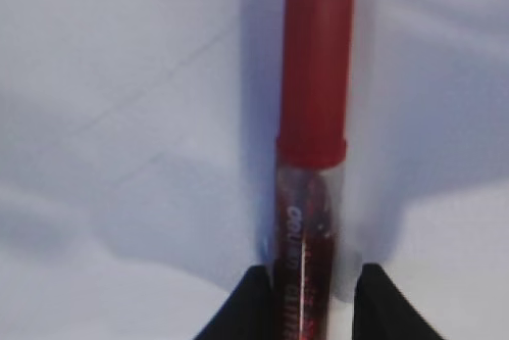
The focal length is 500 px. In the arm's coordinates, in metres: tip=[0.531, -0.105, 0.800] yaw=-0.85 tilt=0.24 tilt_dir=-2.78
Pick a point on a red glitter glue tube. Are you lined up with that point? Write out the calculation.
Red glitter glue tube: at (308, 205)
Spot straight below the gripper: (310, 280)
Error right in the picture: about 0.000 m
Error up in the picture: about 0.027 m
Picture right, in the arm's axes = (cos(yaw), sin(yaw)) = (cos(-0.85), sin(-0.85)) = (0.660, -0.751)
Picture up, in the arm's axes = (-sin(yaw), cos(yaw)) = (0.751, 0.660)
Move = error right * picture right + error up * picture up = 0.000 * (0.660, -0.751) + 0.027 * (0.751, 0.660) = (0.020, 0.018) m
Goal = tip + move = (0.531, -0.105) + (0.020, 0.018) = (0.551, -0.087) m
Length of the move = sqrt(0.020^2 + 0.018^2) = 0.027 m
Lined up (within 0.02 m)? 0.027 >= 0.02, so no
